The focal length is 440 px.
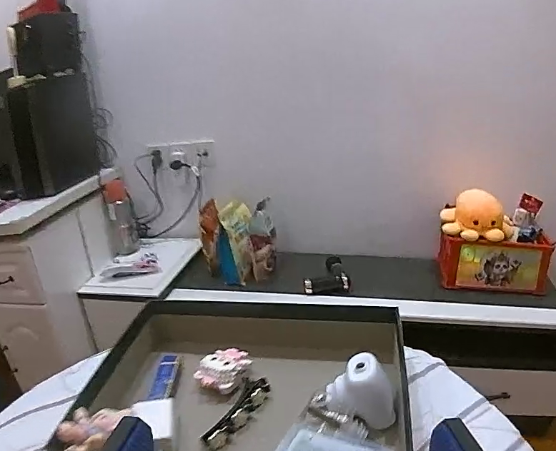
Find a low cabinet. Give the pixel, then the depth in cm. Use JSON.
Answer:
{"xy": [440, 314], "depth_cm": 108.3}

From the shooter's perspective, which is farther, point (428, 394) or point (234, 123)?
point (234, 123)

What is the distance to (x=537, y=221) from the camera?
4.210 feet

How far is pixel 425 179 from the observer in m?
1.33

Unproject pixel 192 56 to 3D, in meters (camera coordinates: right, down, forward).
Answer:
(-0.273, -0.559, 1.343)

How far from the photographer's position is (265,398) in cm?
39.6

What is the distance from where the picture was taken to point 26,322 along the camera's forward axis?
1.17 metres

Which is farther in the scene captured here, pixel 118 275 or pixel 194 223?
pixel 194 223

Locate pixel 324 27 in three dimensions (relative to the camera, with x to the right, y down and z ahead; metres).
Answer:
(0.132, -0.606, 1.235)

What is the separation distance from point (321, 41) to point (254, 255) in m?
0.68

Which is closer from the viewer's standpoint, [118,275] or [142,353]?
[142,353]

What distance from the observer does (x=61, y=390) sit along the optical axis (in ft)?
1.38

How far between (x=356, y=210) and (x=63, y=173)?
3.094 ft

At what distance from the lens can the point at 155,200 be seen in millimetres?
1533

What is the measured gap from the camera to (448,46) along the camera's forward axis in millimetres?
1175

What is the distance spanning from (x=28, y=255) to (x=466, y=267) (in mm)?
1222

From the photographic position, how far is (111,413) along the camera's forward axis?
34.0 cm

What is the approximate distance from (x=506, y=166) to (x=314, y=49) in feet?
2.26
